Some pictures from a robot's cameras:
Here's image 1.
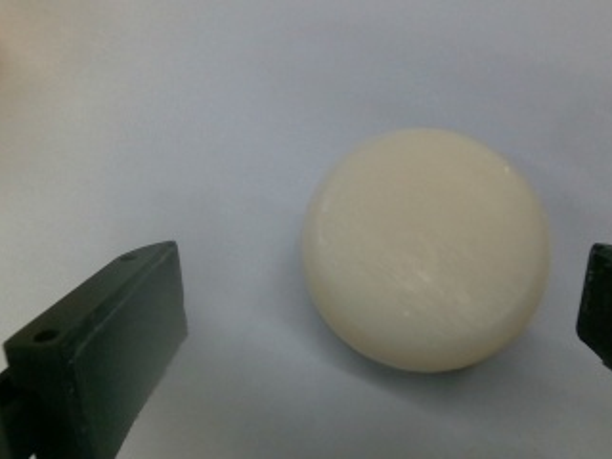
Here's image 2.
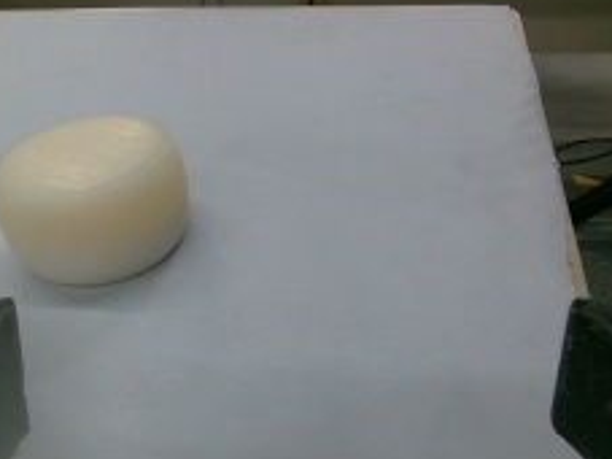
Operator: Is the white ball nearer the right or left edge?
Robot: Left
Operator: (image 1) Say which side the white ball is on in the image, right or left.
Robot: Right
